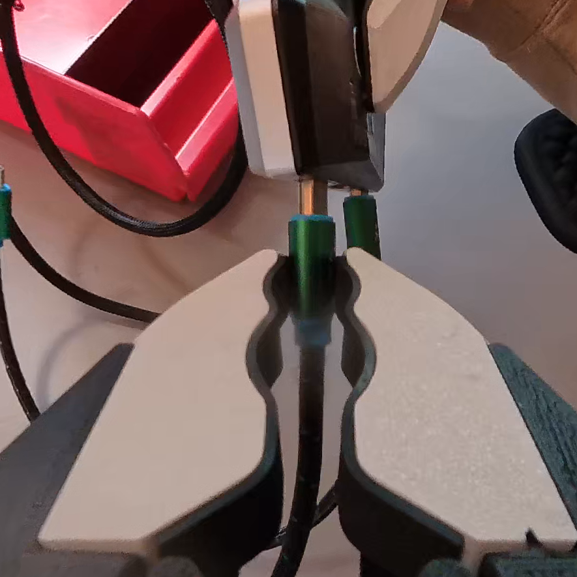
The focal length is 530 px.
Between the table seen at (500, 182) and the switch seen at (300, 73), the one that comes first in depth is the switch.
Between the green-shelled HDMI plug seen at (311, 243) and the surface at (123, 88), the one more in the foreground is the green-shelled HDMI plug seen at (311, 243).
The Euclidean distance from the switch seen at (300, 73) to the table seen at (500, 182) measures 0.310 m.
Ranking the surface at (556, 365) and the surface at (186, 387) by depth, the farther comes out as the surface at (556, 365).
Between the surface at (571, 10) and the surface at (523, 531), the one more in the foreground is the surface at (523, 531).
Between the surface at (290, 214) and the surface at (192, 382), the greater distance from the camera belongs to the surface at (290, 214).
